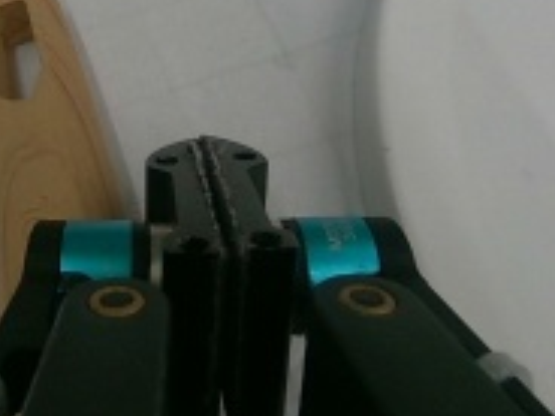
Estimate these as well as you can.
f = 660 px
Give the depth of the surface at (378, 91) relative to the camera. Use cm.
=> The camera is 11.8 cm from the surface at (378, 91).
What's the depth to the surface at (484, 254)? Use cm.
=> 11.3 cm from the camera.
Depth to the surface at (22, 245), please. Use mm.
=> Depth: 85 mm.
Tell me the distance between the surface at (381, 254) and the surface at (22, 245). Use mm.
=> Just about 47 mm.
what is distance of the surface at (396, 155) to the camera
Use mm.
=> That's 114 mm.
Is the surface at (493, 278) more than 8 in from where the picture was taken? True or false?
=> False.
